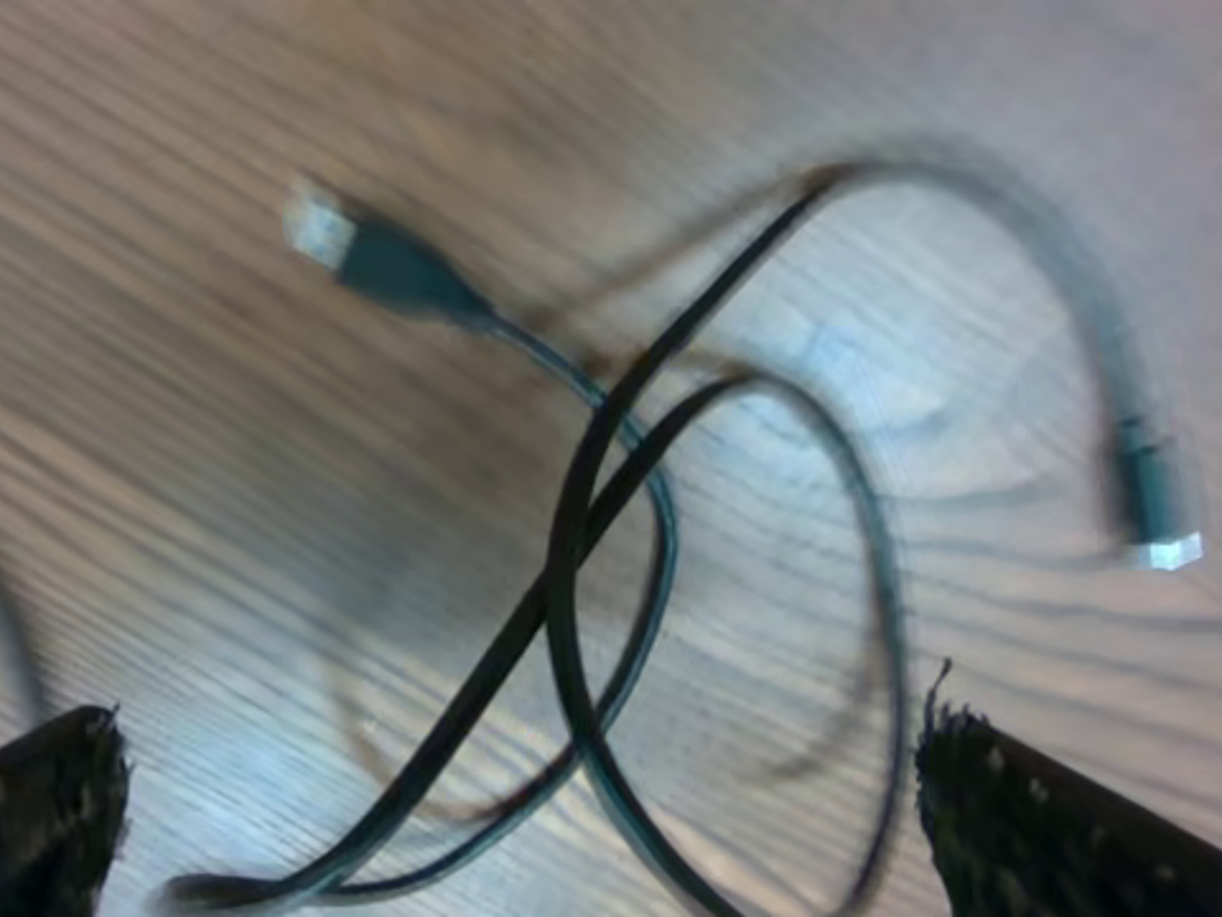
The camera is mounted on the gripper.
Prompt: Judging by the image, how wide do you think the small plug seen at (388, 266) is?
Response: 1.8 cm

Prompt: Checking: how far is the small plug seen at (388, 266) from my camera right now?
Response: 19.1 cm

